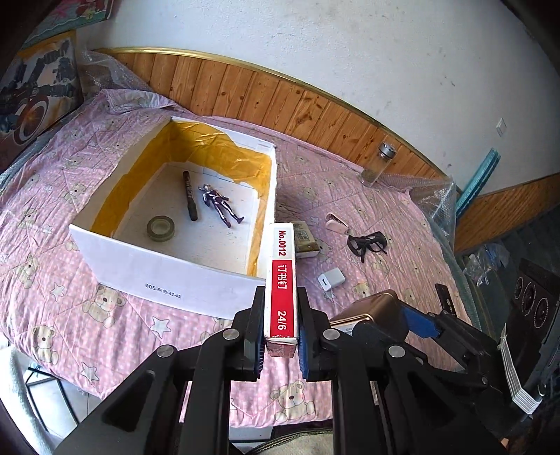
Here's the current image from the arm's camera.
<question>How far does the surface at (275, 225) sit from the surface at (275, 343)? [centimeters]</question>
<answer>6.5 cm</answer>
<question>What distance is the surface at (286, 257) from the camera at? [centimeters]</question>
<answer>10.7 cm</answer>
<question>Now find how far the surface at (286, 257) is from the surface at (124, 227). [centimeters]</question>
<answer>31.7 cm</answer>
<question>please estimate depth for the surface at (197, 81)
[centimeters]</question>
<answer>54.8 cm</answer>
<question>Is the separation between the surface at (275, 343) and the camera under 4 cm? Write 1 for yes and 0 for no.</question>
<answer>0</answer>
